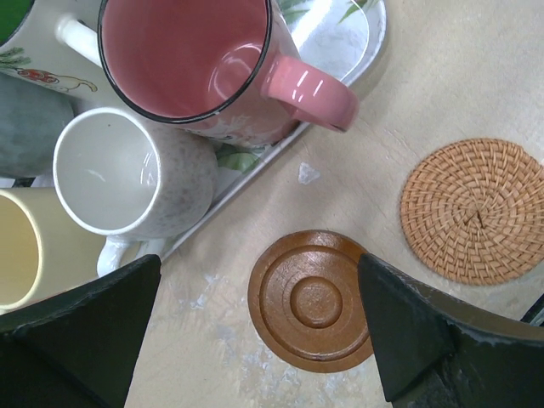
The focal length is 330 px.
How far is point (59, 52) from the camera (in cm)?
20.4
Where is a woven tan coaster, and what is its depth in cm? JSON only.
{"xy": [473, 211], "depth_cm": 22.5}
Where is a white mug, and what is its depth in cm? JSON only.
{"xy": [119, 174], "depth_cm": 25.4}
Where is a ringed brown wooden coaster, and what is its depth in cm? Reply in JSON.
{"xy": [316, 299], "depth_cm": 25.4}
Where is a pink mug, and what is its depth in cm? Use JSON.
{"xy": [191, 59], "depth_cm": 21.9}
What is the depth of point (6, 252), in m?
0.250
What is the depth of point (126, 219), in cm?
23.3
